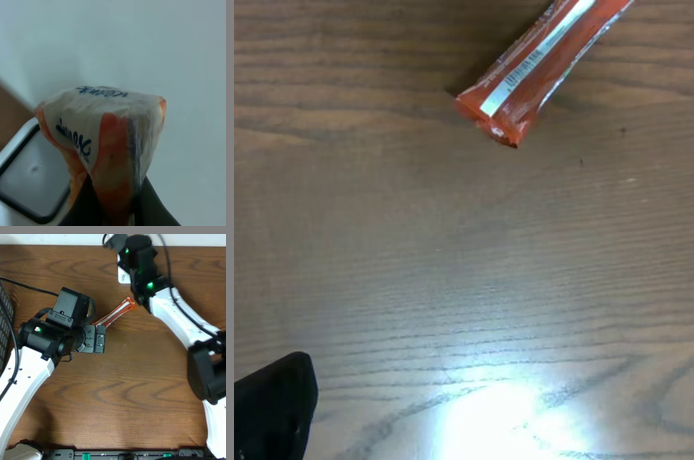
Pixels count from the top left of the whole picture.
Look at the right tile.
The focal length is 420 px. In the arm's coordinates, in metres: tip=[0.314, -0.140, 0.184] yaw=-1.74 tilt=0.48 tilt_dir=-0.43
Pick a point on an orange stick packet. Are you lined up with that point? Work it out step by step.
Orange stick packet: at (541, 64)
Spot straight below the gripper: (472, 282)
Offset right in the picture ≈ 0.041 m
Offset up in the picture ≈ 0.141 m
Picture right, in the arm's axes = (cos(yaw), sin(yaw)) = (cos(-1.74), sin(-1.74)) = (-0.168, -0.986)
Picture up, in the arm's axes = (-sin(yaw), cos(yaw)) = (0.986, -0.168)
Move = offset right × picture right + offset up × picture up = 0.041 × (-0.168, -0.986) + 0.141 × (0.986, -0.168) = (0.132, -0.064) m
Goal = tip + move = (0.314, -0.140) + (0.132, -0.064) = (0.446, -0.204) m
Distance to move = √(0.132² + (-0.064)²) = 0.147 m
Lined up (within 0.02 m)? 0.147 ≥ 0.02, so no
